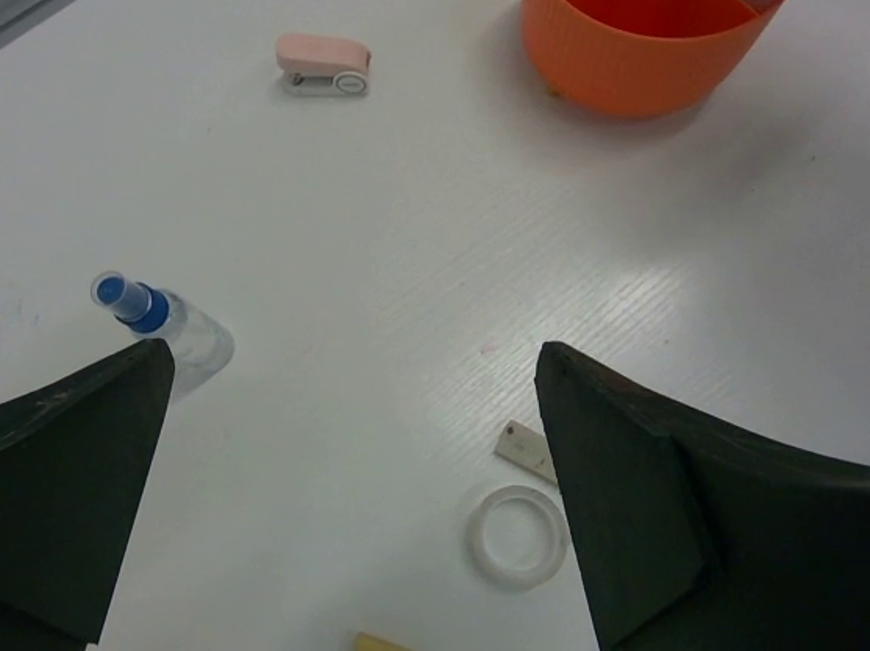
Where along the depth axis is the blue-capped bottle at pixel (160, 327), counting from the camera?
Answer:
I'd say 0.304 m.
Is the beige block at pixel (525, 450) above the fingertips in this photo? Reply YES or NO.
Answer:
NO.
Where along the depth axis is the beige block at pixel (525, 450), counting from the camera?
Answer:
I'd say 0.344 m.
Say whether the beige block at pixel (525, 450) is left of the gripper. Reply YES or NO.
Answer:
NO.
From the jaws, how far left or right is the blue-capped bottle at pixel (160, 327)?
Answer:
Close to 0.101 m left.
